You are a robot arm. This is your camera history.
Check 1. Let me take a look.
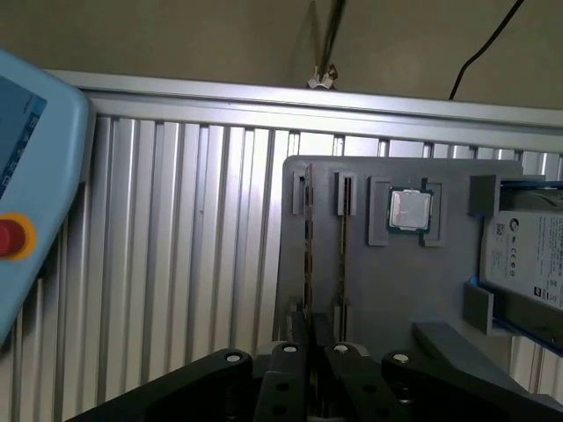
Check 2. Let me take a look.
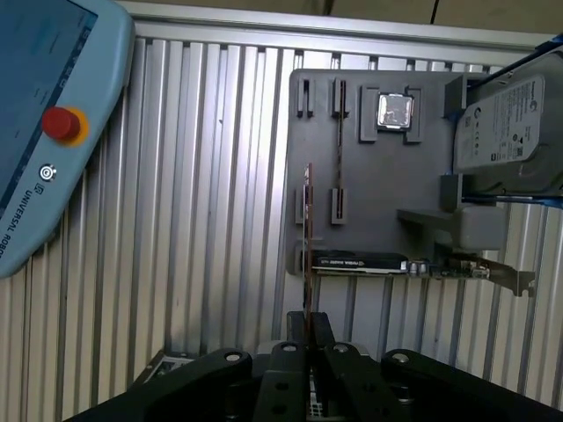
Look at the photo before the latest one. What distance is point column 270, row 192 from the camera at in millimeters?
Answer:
305 millimetres
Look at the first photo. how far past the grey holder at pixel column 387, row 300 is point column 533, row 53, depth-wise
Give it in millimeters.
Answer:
712 millimetres
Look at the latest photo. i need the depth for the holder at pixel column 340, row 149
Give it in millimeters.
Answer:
356 millimetres
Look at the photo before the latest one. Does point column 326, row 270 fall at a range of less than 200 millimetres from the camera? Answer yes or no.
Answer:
no
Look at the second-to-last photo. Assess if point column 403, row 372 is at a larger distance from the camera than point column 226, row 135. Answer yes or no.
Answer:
no
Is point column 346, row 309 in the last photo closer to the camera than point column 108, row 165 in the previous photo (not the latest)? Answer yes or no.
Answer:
no
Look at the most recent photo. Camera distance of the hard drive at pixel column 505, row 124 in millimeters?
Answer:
277 millimetres
